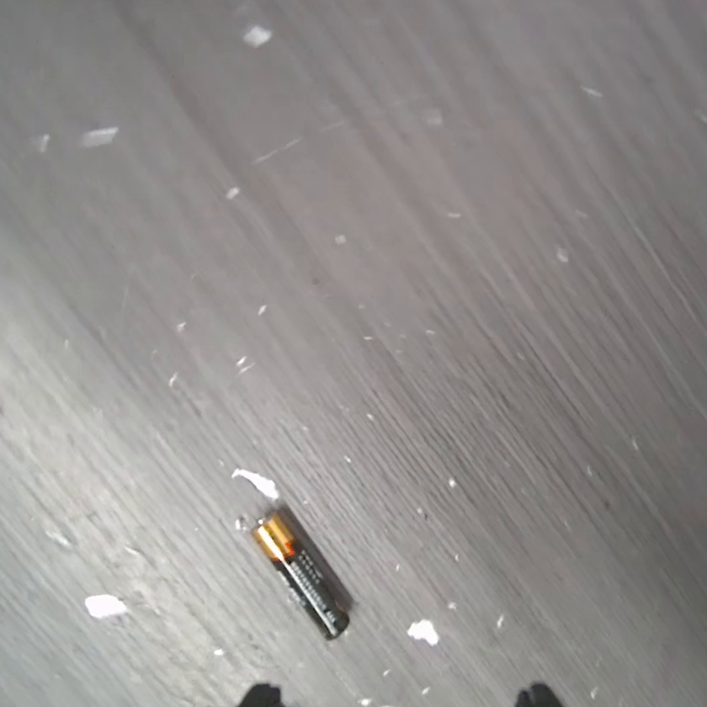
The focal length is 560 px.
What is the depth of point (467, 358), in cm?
19.5
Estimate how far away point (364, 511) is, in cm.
19.2
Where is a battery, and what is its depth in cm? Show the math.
Position in the image: (279, 535)
Endpoints: (266, 516), (345, 629)
Apparent size = sqrt((345 - 266)^2 + (629 - 516)^2) = 138 px
Actual size ≈ 4.4 cm
Depth = focal length * actual size / apparent size = 560 * 4.4 / 138 = 17.9 cm
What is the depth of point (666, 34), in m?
0.198
